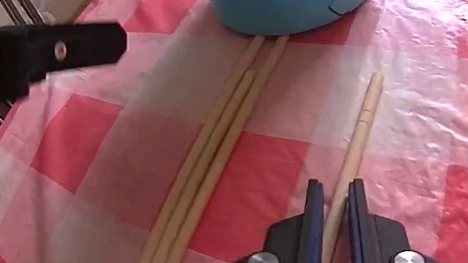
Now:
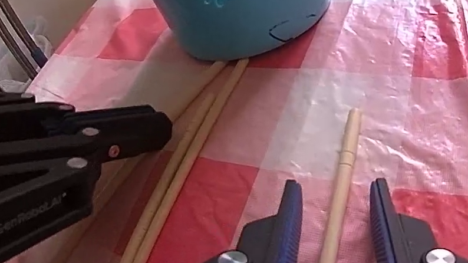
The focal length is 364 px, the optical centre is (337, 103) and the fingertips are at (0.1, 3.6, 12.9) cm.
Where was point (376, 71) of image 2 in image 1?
[422, 50]
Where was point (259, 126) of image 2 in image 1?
[307, 101]
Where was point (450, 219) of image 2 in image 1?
out of view
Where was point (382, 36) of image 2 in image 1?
[424, 17]
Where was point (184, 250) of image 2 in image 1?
[232, 228]
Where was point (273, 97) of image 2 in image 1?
[319, 73]
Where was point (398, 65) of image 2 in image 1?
[443, 45]
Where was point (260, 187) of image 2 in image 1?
[312, 162]
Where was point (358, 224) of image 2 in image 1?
[416, 199]
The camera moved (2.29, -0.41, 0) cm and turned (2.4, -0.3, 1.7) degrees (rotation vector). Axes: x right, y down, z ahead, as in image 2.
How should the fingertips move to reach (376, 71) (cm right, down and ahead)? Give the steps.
In image 1: (422, 50)
Lens distortion: small
Corrected for the turn = (422, 50) rotated by (-2.4, 0.3, -1.7) degrees = (422, 63)
Disparity in x = 422 - 376 = 46 px
Pixels from centre = 422 - 337 = 85 px
Depth = (focal length * move right - pixels from centre * move ahead) / disparity = (364 * 2.29 - 85 * 0) / 46 = (833.56 - 0) / 46 = 833.56 / 46 = 18.1 cm
Right of the camera = (x - centre x) * depth / focal length = (376 - 337) * 18.1 / 364 = 1.9 cm
Down from the camera = (y - centre y) * depth / focal length = (71 - 103) * 18.1 / 364 = -1.6 cm
Offset = (right, down, depth) - fingertips = (1.9, -1.6, 18.1) - (0.1, 3.6, 12.9) = (1.8, -5.2, 5.2) cm
Between the fingers? no
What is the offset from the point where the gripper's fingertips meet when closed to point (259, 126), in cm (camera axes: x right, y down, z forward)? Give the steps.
In image 1: (307, 101)
Lens distortion: small
Corrected for the turn = (307, 101) rotated by (-2.4, 0.3, -1.7) degrees = (309, 117)
Disparity in x = 309 - 259 = 50 px
Pixels from centre = 309 - 337 = -28 px
Depth = (focal length * move right - pixels from centre * move ahead) / disparity = (364 * 2.29 - (-28) * 0) / 50 = (833.56 - 0) / 50 = 833.56 / 50 = 16.7 cm
Right of the camera = (x - centre x) * depth / focal length = (259 - 337) * 16.7 / 364 = -3.6 cm
Down from the camera = (y - centre y) * depth / focal length = (126 - 103) * 16.7 / 364 = 1.1 cm
Offset = (right, down, depth) - fingertips = (-3.6, 1.1, 16.7) - (0.1, 3.6, 12.9) = (-3.7, -2.5, 3.8) cm
Between the fingers? no
